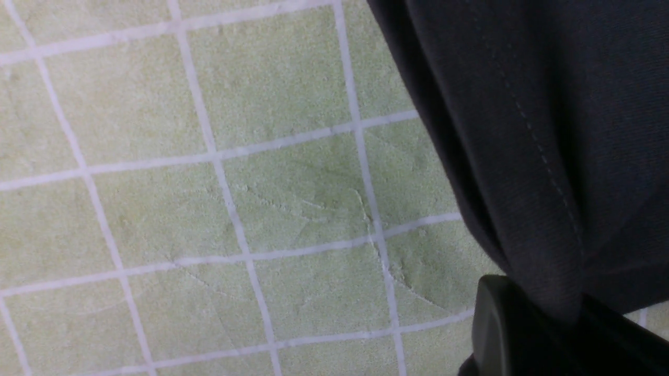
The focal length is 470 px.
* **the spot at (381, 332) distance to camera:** 7.3 inches
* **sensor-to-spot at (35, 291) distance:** 6.9 inches
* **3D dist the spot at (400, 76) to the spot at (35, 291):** 6.1 inches
